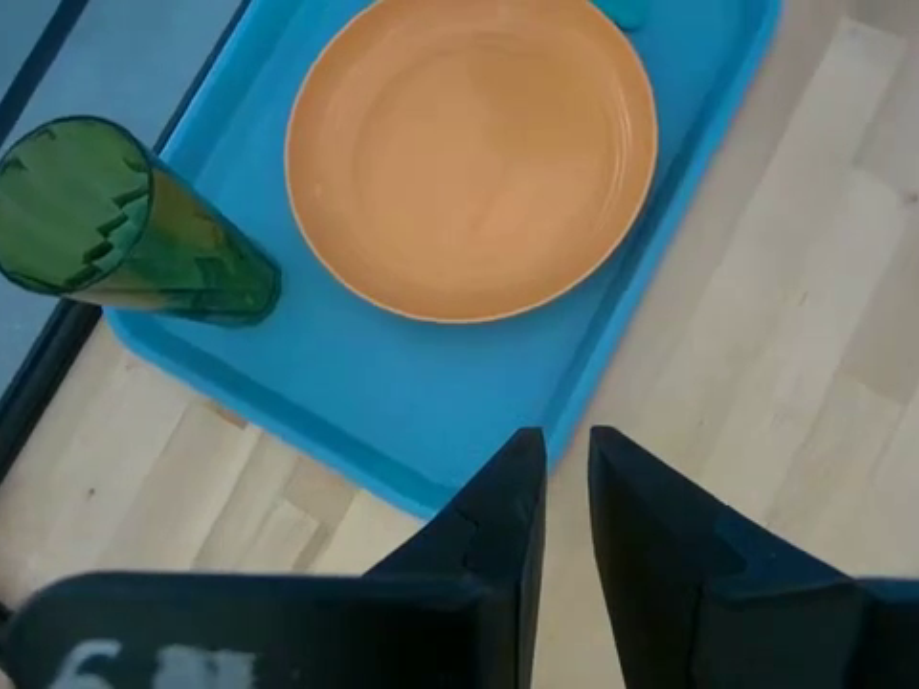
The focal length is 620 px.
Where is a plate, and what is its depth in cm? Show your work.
Pixel: (470, 133)
Edges: (286, 161), (653, 161)
Span in pixels = 653 - 286 = 367 px
Physical span ≈ 24.6 cm
Depth = focal length · physical span / span in pixels = 620 · 24.6 / 367 = 41.6 cm
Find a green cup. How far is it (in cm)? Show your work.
Pixel: (66, 232)
Edges: (119, 306), (148, 149)
Span in pixels = √((148 - 119)² + (306 - 149)²) = 160 px
Physical span ≈ 8.0 cm
Depth = focal length · physical span / span in pixels = 620 · 8.0 / 160 = 31.0 cm
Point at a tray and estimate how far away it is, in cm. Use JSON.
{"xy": [397, 395], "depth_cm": 41.9}
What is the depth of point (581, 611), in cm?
38.6
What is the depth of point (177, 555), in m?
0.423
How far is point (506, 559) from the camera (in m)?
0.061
